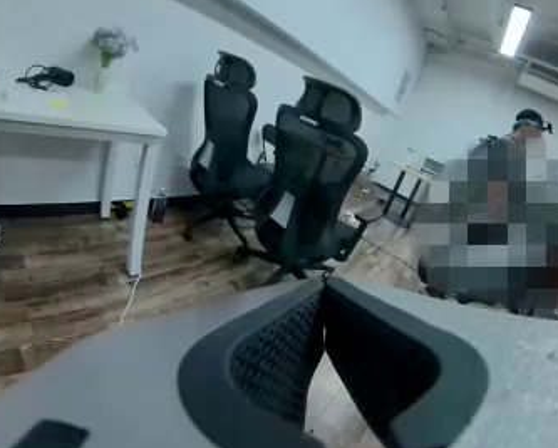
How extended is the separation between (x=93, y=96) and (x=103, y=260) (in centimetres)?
84.5

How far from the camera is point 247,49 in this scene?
1.616 meters

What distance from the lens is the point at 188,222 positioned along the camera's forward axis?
6.274ft

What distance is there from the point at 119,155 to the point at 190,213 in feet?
2.299

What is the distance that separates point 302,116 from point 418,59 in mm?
4462

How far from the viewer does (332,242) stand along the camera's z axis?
128.1 cm

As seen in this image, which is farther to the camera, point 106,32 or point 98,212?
point 98,212

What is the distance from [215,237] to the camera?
6.232 feet

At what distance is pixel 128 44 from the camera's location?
0.955 meters

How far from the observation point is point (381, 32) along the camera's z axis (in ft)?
7.917

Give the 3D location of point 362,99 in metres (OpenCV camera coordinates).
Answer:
(1.185, -1.751, 3.181)

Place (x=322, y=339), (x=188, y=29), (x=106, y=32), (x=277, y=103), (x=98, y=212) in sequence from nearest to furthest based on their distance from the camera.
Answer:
(x=322, y=339) < (x=106, y=32) < (x=188, y=29) < (x=98, y=212) < (x=277, y=103)

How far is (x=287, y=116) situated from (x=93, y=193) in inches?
51.99

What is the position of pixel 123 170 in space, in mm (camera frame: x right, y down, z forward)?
(-1021, -293, 1555)

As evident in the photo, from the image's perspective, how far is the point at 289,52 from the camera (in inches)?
74.51

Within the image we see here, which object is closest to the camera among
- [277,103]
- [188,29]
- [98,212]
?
[188,29]

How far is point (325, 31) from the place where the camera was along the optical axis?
5.974 ft

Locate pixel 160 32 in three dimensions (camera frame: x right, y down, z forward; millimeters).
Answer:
(-757, -1047, 1170)

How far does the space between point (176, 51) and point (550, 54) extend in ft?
17.562

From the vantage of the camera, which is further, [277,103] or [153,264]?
[277,103]

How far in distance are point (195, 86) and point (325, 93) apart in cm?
104.7

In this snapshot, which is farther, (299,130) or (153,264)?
(153,264)

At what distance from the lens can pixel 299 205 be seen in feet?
3.956
